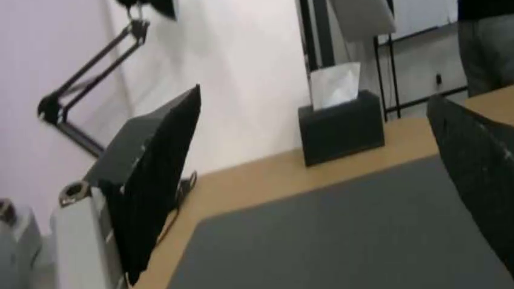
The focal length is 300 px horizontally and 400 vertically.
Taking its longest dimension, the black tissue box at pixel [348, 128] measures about 19.4cm.
